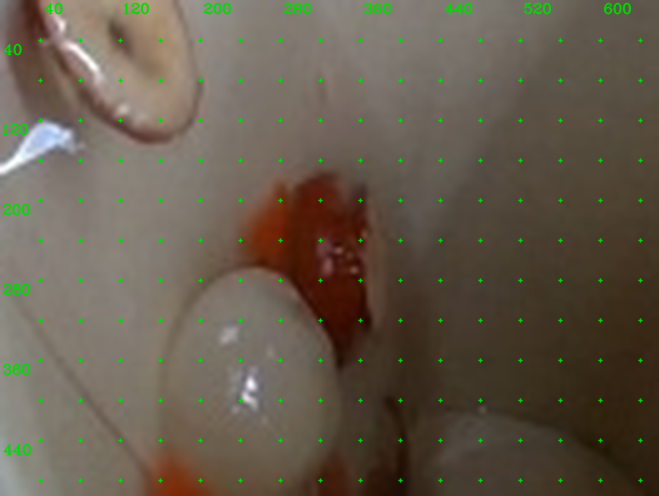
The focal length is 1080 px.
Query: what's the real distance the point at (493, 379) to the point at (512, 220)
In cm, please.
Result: 2.9
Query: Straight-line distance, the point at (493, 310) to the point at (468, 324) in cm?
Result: 0.4
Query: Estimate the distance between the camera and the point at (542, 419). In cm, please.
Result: 15.5
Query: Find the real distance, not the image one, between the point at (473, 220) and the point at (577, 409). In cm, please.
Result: 3.4
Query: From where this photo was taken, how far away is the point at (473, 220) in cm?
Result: 13.7
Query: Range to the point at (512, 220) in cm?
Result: 13.5
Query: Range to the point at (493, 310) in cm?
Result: 14.6
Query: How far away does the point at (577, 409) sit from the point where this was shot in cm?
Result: 15.1
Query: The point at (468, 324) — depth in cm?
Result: 14.8
